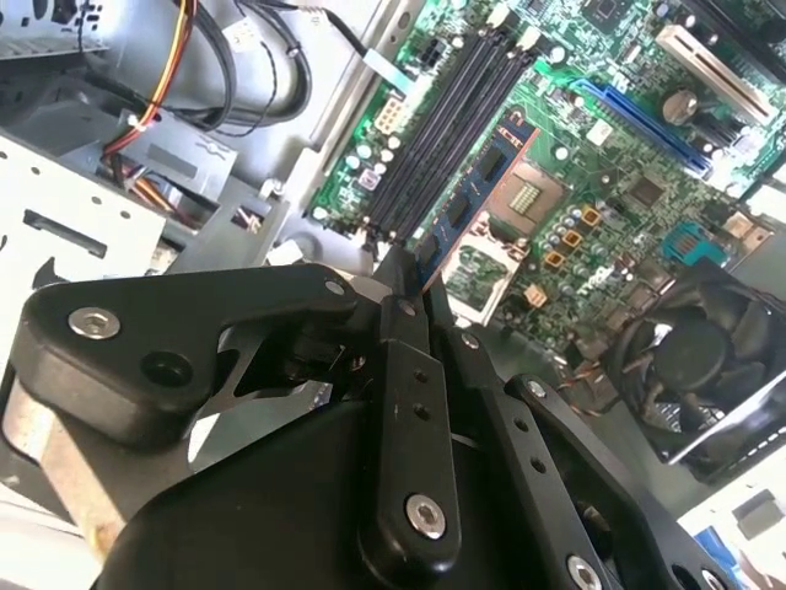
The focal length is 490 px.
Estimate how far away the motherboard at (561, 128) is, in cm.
31.1
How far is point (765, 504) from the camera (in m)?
0.313
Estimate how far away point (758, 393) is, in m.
0.228
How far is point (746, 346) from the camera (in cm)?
24.5
